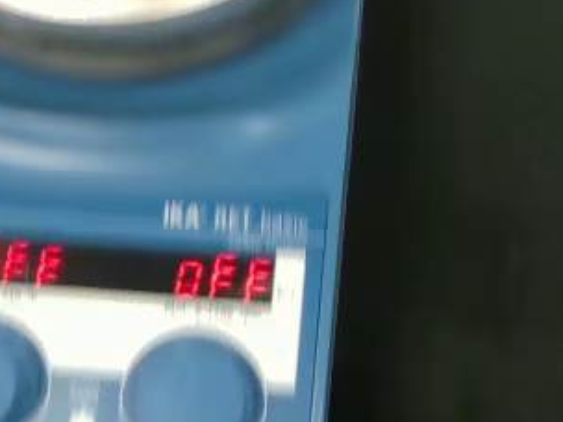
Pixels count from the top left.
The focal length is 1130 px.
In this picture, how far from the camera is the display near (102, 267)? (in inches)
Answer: Its depth is about 13.1 inches.
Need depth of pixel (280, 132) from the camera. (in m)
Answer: Around 0.347 meters.
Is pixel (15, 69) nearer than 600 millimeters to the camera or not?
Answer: yep
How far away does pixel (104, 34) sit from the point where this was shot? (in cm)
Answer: About 34.0 centimeters from the camera.
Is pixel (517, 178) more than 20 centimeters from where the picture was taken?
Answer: yep
